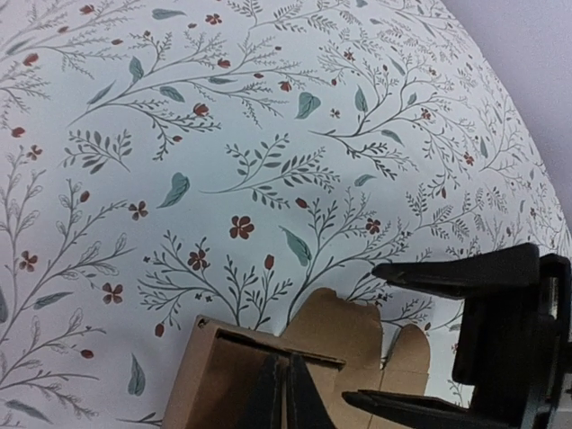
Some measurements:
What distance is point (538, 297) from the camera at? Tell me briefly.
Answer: The camera is separated from point (538, 297) by 112 millimetres.
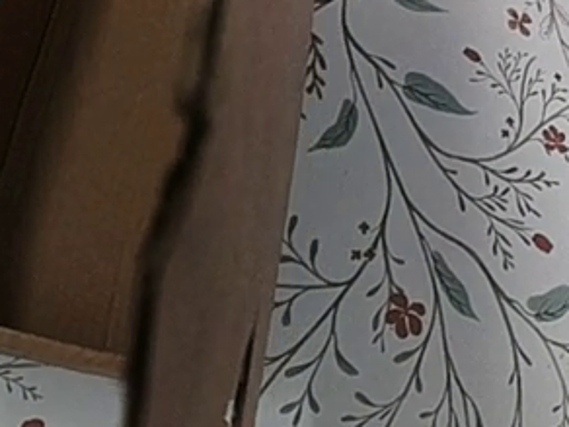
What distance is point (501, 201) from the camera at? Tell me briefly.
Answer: The camera is separated from point (501, 201) by 250 millimetres.
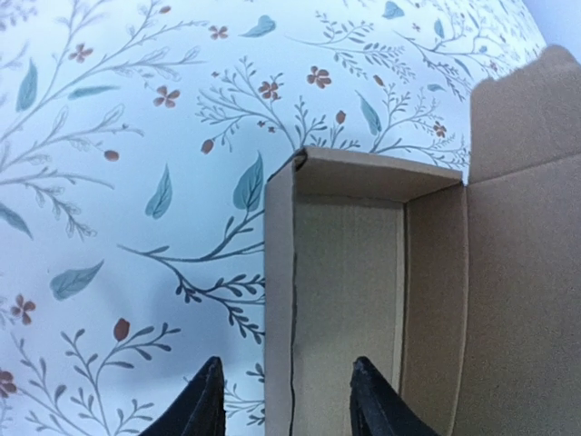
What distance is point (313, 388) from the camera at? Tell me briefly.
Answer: The camera is separated from point (313, 388) by 152 millimetres.
